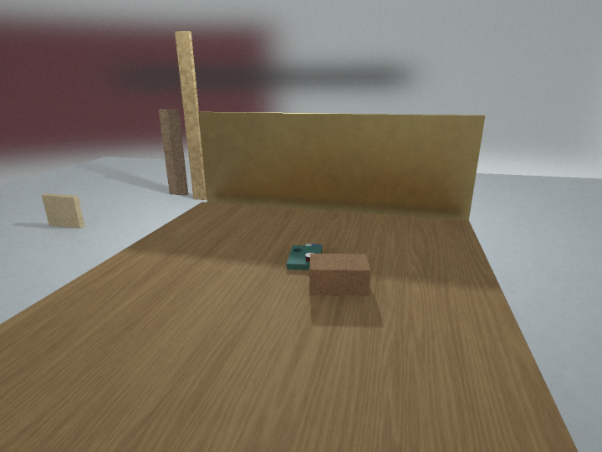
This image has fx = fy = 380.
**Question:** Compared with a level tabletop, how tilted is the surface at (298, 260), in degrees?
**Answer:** 2

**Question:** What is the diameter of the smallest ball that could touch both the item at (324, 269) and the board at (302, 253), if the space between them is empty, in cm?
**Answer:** 3.3

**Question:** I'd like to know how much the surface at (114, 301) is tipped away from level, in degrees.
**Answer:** 0

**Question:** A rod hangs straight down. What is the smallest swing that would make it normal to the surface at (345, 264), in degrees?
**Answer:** 0

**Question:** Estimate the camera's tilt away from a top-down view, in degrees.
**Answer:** 69

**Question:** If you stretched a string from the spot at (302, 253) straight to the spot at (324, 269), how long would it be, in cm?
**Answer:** 21.1

